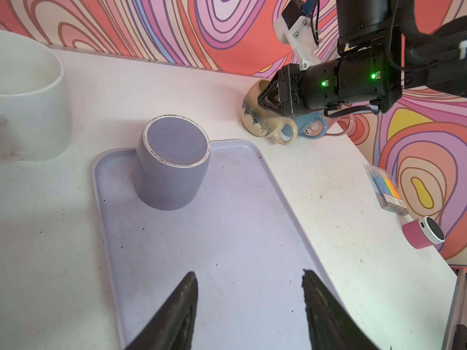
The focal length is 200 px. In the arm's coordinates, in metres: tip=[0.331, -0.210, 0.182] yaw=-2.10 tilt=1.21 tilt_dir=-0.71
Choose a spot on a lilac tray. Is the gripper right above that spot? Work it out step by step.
Lilac tray: pixel (236, 237)
Spot straight below the gripper: (178, 321)
Error right in the image: about 0.060 m
Error up in the image: about 0.095 m
Image right, in the arm's axes = (cos(yaw), sin(yaw)) = (cos(-2.10), sin(-2.10)) = (-0.505, -0.863)
Image up, in the arm's axes = (-sin(yaw), cos(yaw)) = (0.863, -0.505)
Move = error right * image right + error up * image up = 0.060 * (-0.505, -0.863) + 0.095 * (0.863, -0.505) = (0.052, -0.100) m
Goal = tip + move = (0.331, -0.210) + (0.052, -0.100) = (0.383, -0.310) m
Distance to move = sqrt(0.052^2 + (-0.100)^2) = 0.113 m
Lined up (within 0.02 m)? 0.113 >= 0.02, so no
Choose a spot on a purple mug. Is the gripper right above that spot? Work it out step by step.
Purple mug: pixel (174, 145)
Spot straight below the gripper: (178, 321)
Error right in the image: about -0.055 m
Error up in the image: about 0.143 m
Image right, in the arm's axes = (cos(yaw), sin(yaw)) = (cos(-2.10), sin(-2.10)) = (-0.505, -0.863)
Image up, in the arm's axes = (-sin(yaw), cos(yaw)) = (0.863, -0.505)
Move = error right * image right + error up * image up = -0.055 * (-0.505, -0.863) + 0.143 * (0.863, -0.505) = (0.151, -0.025) m
Goal = tip + move = (0.331, -0.210) + (0.151, -0.025) = (0.482, -0.235) m
Distance to move = sqrt(0.151^2 + (-0.025)^2) = 0.153 m
Lined up (within 0.02 m)? 0.153 >= 0.02, so no
